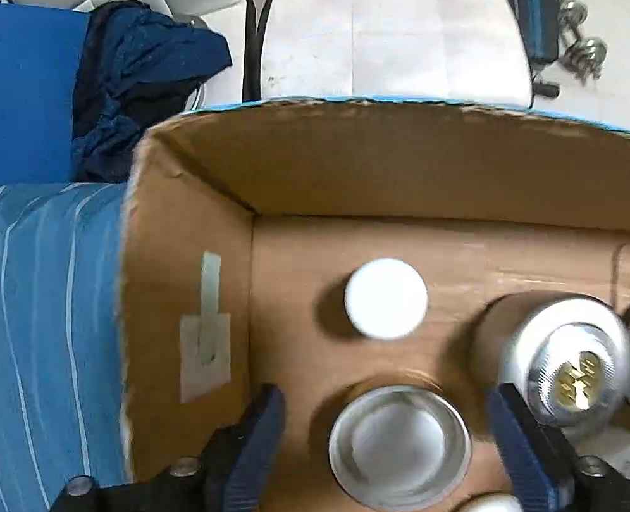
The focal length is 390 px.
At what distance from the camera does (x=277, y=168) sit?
126 mm

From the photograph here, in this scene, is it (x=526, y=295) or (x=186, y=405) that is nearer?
(x=186, y=405)

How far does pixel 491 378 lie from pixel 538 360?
2.5 centimetres

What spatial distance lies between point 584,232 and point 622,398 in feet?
0.30

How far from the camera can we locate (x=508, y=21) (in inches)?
19.57

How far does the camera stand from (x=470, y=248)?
18.0 cm

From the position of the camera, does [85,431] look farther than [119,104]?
No

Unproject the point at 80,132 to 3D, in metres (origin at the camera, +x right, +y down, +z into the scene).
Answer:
(-0.368, -0.191, 0.497)

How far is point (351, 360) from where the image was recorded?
0.18 metres

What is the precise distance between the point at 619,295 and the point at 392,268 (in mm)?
142

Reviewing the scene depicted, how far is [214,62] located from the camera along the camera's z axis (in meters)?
0.53

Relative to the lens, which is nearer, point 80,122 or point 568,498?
point 568,498

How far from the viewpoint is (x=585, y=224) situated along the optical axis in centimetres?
16.3

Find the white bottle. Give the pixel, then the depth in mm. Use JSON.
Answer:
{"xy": [386, 298], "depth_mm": 141}

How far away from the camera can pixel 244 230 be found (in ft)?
0.58

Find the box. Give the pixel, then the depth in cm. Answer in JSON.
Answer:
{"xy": [497, 161], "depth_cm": 10.8}

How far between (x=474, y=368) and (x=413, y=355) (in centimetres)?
3.0

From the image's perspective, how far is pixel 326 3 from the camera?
53.7 centimetres

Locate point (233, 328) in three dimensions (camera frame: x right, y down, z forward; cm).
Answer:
(-3.7, 3.1, 16.7)
